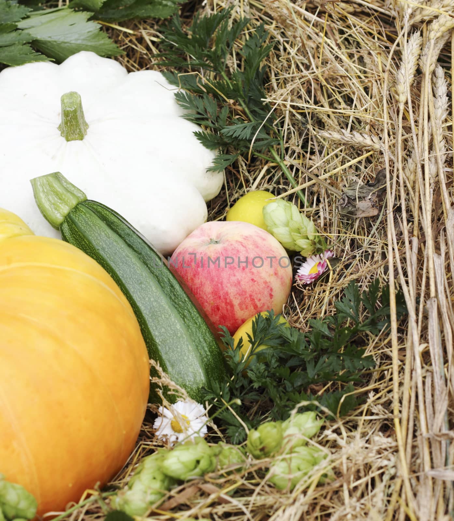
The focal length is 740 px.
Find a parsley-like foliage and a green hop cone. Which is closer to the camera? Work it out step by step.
Parsley-like foliage: pixel (301, 362), depth ≈ 43.7 cm
Green hop cone: pixel (144, 487), depth ≈ 35.9 cm
Depths: 35.9 < 43.7
Answer: green hop cone
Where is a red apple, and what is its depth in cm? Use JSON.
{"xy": [233, 271], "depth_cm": 48.6}
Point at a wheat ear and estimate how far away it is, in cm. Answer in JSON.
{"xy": [438, 119], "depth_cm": 48.6}
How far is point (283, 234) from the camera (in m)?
0.513
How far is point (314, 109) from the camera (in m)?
0.557
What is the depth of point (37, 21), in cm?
57.8
